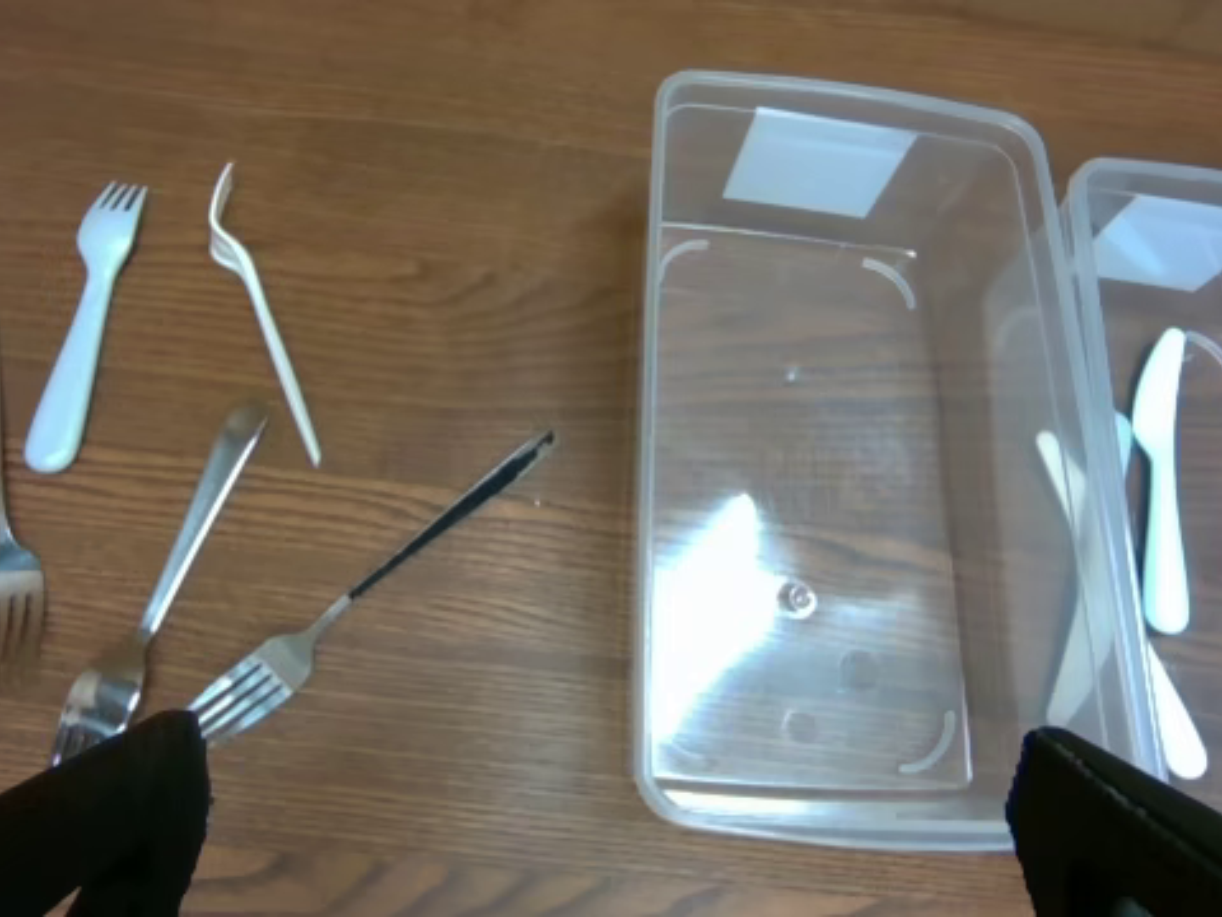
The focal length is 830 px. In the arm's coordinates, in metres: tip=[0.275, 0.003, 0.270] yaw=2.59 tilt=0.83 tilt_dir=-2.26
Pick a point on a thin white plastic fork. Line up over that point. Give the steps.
Thin white plastic fork: at (230, 253)
Going straight down, the gripper lands at: (518, 768)
Offset right in the picture ≈ -0.157 m
Offset up in the picture ≈ 0.243 m
Picture right, in the arm's axes = (cos(yaw), sin(yaw)) = (cos(2.59), sin(2.59)) = (-0.852, 0.524)
Picture up, in the arm's axes = (-sin(yaw), cos(yaw)) = (-0.524, -0.852)
Move = offset right × picture right + offset up × picture up = -0.157 × (-0.852, 0.524) + 0.243 × (-0.524, -0.852) = (0.006, -0.289) m
New position = tip + move = (0.275, 0.003) + (0.006, -0.289) = (0.281, -0.286) m
Distance to move = √(0.006² + (-0.289)²) = 0.289 m
Lined up before the move (within 0.02 m)? 0.289 ≥ 0.02, so no
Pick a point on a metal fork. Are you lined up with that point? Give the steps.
Metal fork: at (268, 676)
Going straight down, the gripper lands at: (518, 768)
Offset right in the picture ≈ -0.107 m
Offset up in the picture ≈ 0.036 m
Picture right, in the arm's axes = (cos(yaw), sin(yaw)) = (cos(2.59), sin(2.59)) = (-0.852, 0.524)
Picture up, in the arm's axes = (-sin(yaw), cos(yaw)) = (-0.524, -0.852)
Move = offset right × picture right + offset up × picture up = -0.107 × (-0.852, 0.524) + 0.036 × (-0.524, -0.852) = (0.072, -0.087) m
New position = tip + move = (0.275, 0.003) + (0.072, -0.087) = (0.347, -0.084) m
Distance to move = √(0.072² + (-0.087)²) = 0.113 m
Lined up (within 0.02 m)? 0.113 ≥ 0.02, so no
